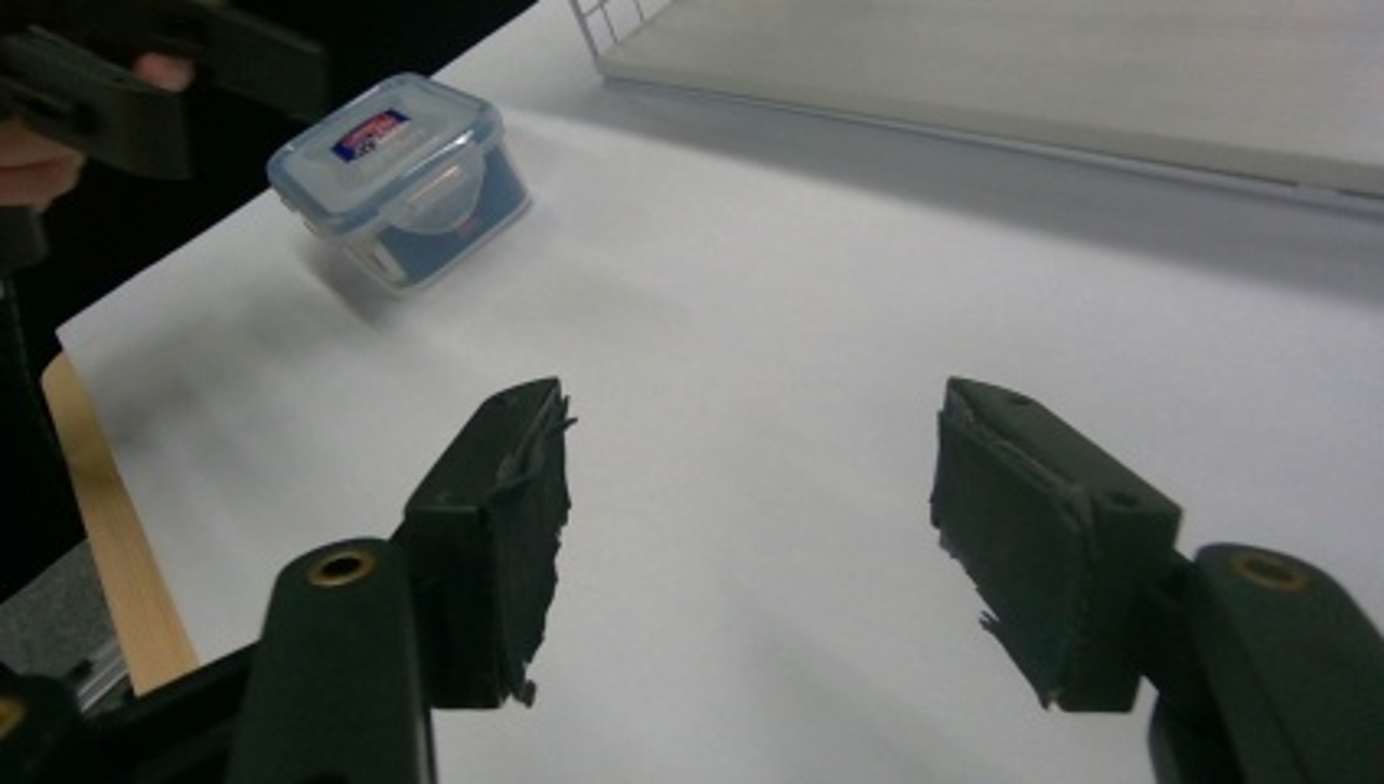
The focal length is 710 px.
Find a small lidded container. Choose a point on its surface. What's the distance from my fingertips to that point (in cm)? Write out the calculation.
Where the fingertips would meet: at (746, 446), depth ≈ 11.2 cm
Small lidded container: at (403, 181), depth ≈ 29.6 cm
Forward = object depth - fingertip depth = 29.6 - 11.2 = 18.4 cm
Right of the fingertips ≈ -12.9 cm
Down from the fingertips ≈ -9.7 cm
Total distance = √(forward² + right² + down²) = √(18.4² + (-12.9)² + (-9.7)²) = 24.5 cm
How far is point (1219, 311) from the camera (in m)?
0.196
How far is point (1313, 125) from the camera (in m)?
0.210
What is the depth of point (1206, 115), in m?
0.226
